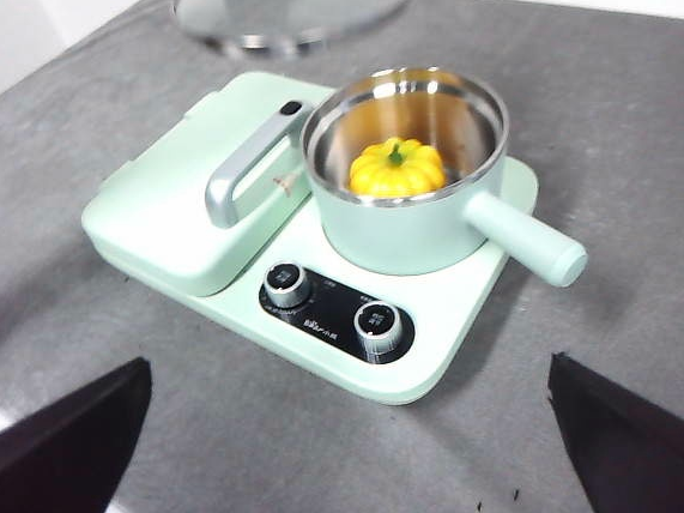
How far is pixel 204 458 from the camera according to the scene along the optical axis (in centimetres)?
41.8

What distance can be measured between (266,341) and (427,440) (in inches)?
5.49

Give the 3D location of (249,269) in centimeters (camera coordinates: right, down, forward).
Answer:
(-7.8, 1.1, 45.7)

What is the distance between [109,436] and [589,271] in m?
0.438

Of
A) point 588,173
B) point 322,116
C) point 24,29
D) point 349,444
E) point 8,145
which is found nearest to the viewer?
point 349,444

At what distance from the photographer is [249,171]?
17.92 inches

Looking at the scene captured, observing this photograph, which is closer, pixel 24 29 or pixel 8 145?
pixel 8 145

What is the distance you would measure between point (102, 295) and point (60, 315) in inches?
1.66

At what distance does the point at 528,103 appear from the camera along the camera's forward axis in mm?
613

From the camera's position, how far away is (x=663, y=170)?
0.516m

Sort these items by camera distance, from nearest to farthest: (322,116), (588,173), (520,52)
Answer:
(322,116)
(588,173)
(520,52)

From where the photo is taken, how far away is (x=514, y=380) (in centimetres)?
41.3

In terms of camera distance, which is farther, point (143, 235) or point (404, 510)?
point (143, 235)

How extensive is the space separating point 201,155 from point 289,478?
0.294 m

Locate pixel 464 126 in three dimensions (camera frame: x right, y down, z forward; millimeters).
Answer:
(95, -102, 419)

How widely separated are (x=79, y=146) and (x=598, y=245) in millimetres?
633

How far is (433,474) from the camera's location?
380 mm

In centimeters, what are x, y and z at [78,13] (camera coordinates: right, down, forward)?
(-65.9, -60.8, 135.5)

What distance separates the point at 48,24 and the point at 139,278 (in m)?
1.305

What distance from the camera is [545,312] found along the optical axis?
0.444m

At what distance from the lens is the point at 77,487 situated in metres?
0.097

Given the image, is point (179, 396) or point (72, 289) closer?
point (179, 396)

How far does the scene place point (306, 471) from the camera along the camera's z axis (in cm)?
39.7
